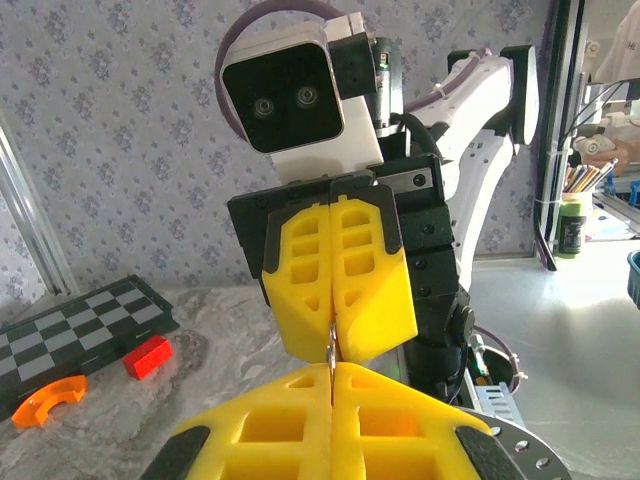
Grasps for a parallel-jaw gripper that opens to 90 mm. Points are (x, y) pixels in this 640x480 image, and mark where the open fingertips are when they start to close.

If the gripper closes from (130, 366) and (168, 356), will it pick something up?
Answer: No

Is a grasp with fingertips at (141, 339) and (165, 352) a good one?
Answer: No

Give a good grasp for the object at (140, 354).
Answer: [[121, 379], [177, 345]]

